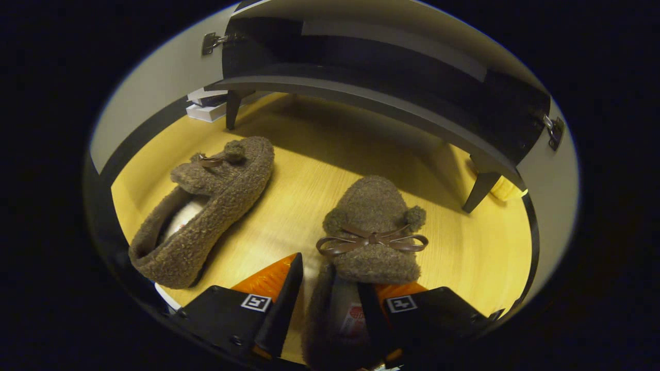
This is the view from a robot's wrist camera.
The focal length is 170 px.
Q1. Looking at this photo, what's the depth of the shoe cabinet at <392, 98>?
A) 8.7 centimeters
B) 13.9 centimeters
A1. B)

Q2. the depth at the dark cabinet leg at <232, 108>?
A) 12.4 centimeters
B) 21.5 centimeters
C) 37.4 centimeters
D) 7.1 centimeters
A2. B)

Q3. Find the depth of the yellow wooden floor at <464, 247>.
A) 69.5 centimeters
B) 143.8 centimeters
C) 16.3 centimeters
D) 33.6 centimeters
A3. C)

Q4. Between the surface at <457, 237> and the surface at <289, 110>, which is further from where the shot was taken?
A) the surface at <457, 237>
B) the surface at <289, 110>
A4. B)

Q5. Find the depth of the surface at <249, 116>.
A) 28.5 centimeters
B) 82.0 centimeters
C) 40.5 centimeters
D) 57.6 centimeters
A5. A)

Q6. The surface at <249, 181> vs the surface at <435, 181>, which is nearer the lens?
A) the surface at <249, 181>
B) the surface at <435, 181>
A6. A)

